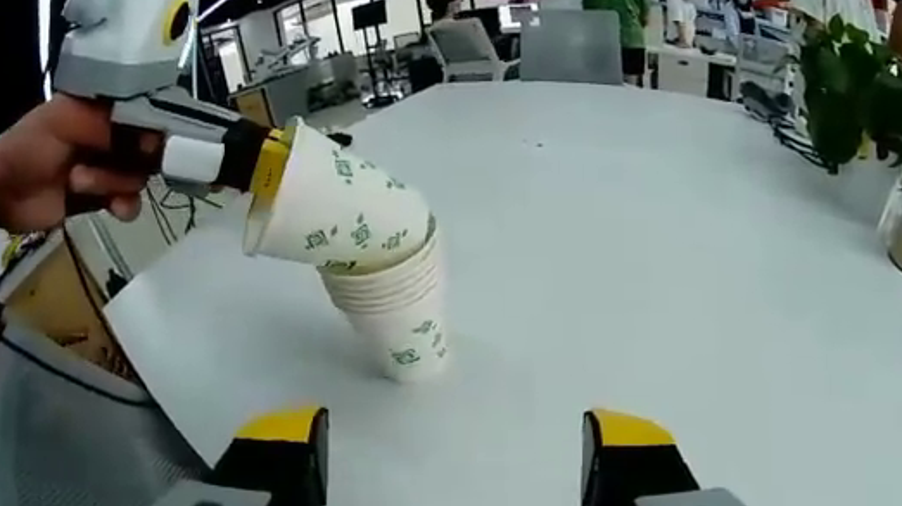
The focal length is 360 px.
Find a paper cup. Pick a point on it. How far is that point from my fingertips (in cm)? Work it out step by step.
Where the fingertips would meet: pixel (484, 383), depth ≈ 12.8 cm
Paper cup: pixel (341, 216), depth ≈ 16.8 cm
Forward = object depth − fingertip depth = 16.8 − 12.8 = 4.0 cm
Right of the fingertips ≈ -6.5 cm
Down from the fingertips ≈ -6.4 cm
Total distance = √(forward² + right² + down²) = √(4.0² + (-6.5)² + (-6.4)²) = 10.0 cm
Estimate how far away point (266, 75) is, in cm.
451.7
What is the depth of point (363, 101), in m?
4.926
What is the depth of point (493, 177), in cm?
50.7
